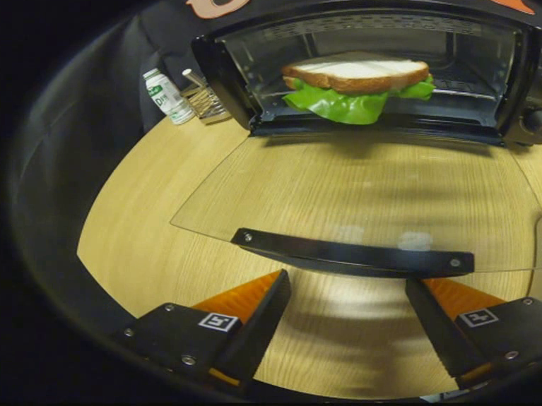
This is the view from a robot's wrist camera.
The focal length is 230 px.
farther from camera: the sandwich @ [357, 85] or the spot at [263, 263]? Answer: The spot at [263, 263] is farther.
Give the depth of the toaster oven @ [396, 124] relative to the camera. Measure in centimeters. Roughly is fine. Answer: It's roughly 20 centimeters from the lens.
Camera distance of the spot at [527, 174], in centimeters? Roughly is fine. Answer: 12 centimeters or so.
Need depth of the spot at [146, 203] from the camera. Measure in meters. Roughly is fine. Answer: 0.39 meters or so.
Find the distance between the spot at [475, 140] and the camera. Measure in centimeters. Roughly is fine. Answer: I'd estimate 15 centimeters.
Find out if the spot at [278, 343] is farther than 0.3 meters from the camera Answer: no
